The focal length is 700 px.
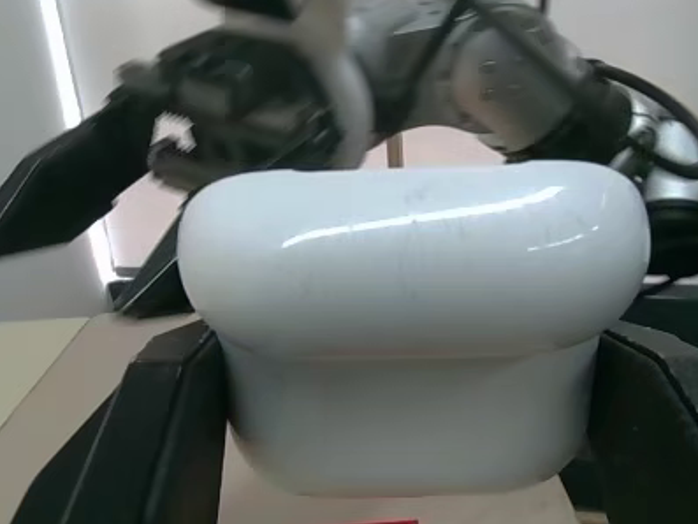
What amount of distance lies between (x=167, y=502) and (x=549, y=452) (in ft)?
0.170

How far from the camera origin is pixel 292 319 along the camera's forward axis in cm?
7.8

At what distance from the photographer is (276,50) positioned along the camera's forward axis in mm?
218

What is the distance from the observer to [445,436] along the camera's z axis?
0.091m

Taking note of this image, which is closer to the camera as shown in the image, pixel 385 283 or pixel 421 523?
pixel 385 283

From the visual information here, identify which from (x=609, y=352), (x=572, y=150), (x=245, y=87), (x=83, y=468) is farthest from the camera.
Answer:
(x=572, y=150)

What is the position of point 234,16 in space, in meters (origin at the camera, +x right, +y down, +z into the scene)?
(-0.035, -0.074, 0.213)

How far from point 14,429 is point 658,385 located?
52.2cm

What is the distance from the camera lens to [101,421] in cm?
7.2

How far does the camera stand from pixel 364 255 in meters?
0.077

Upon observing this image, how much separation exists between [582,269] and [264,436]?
47mm

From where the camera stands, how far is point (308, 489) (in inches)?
3.76

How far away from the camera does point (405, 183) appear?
3.24 inches

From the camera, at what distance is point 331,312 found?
7.8cm

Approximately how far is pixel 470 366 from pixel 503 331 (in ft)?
0.033

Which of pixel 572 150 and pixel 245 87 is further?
pixel 572 150

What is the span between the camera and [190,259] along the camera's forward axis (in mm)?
82

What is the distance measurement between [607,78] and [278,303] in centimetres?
30.1

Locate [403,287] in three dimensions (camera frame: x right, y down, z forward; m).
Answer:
(0.006, 0.003, 0.077)

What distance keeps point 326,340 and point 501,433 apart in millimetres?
29

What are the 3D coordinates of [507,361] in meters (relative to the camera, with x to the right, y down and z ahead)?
(0.020, 0.013, 0.087)

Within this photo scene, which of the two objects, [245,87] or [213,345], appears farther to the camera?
[245,87]

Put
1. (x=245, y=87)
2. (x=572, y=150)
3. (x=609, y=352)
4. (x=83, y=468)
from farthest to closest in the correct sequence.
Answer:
(x=572, y=150), (x=245, y=87), (x=609, y=352), (x=83, y=468)
